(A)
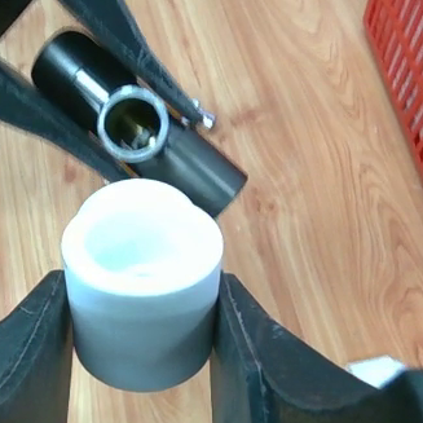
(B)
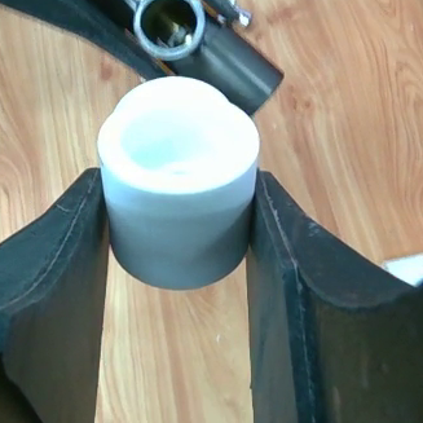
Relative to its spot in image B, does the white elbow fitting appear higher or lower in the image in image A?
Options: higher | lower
lower
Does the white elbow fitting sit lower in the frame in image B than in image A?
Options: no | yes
no
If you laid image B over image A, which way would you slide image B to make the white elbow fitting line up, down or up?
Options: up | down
down
